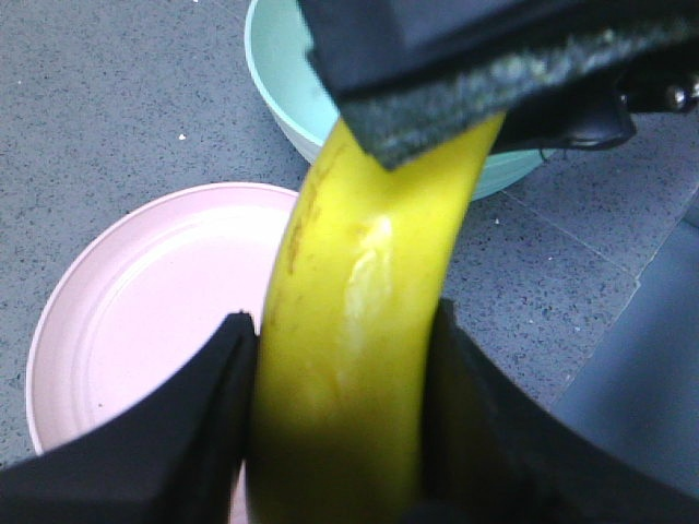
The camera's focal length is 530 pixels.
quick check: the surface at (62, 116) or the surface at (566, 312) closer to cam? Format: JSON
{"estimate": "surface at (566, 312)"}
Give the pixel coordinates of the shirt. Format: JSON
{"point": null}
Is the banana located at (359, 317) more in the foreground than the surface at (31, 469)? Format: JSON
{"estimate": false}
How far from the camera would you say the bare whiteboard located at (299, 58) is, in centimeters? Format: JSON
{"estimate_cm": null}
